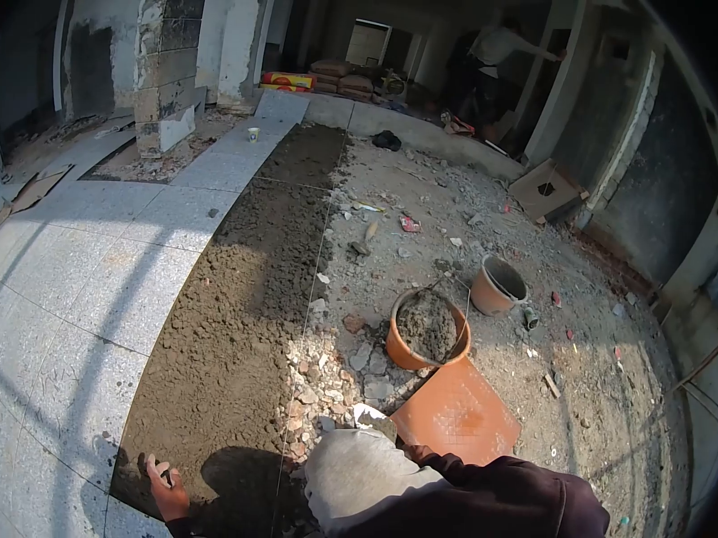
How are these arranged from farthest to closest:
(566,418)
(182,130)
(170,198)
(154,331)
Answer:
(182,130) → (170,198) → (566,418) → (154,331)

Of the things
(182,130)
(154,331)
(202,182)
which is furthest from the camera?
(182,130)

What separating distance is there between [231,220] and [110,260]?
1.701ft

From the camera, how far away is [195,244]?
84.4 centimetres

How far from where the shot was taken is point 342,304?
920mm

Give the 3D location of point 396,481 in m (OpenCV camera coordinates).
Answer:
(0.050, 0.245, 0.249)

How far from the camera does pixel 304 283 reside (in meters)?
0.885

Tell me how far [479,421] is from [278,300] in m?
0.733

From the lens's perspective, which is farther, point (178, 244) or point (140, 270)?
point (178, 244)

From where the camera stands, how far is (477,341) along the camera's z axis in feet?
3.151

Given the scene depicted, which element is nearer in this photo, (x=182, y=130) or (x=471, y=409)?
(x=471, y=409)

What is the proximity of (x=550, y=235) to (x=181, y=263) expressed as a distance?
2.611 meters

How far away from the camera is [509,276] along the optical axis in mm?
1044

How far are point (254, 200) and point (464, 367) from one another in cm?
107.7

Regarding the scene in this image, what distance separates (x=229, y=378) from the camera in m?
0.601

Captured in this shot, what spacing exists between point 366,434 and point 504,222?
75.02 inches

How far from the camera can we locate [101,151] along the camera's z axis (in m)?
1.169

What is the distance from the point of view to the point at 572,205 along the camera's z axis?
6.048 feet

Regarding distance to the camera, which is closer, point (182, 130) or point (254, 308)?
point (254, 308)

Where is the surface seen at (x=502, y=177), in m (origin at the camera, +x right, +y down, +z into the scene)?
(1.532, -0.989, 2.547)

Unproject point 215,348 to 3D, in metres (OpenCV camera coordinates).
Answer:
(-0.381, 0.210, 0.646)

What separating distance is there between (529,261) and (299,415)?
5.174ft

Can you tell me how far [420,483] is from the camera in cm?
26.8
